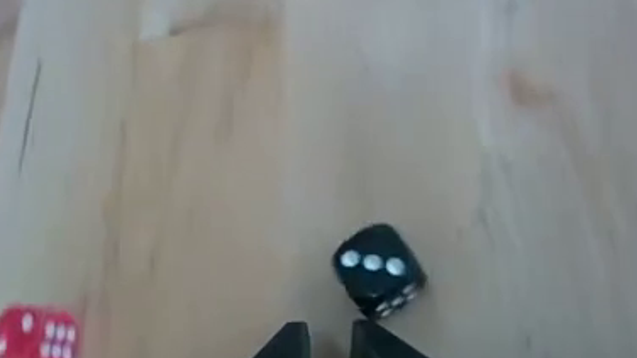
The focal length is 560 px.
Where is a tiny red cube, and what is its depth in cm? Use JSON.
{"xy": [33, 338], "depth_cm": 12.7}
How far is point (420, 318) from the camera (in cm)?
11.0
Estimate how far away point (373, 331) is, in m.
0.099
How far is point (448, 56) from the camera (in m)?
0.123
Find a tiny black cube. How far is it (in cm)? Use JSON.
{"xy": [380, 272], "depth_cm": 10.3}
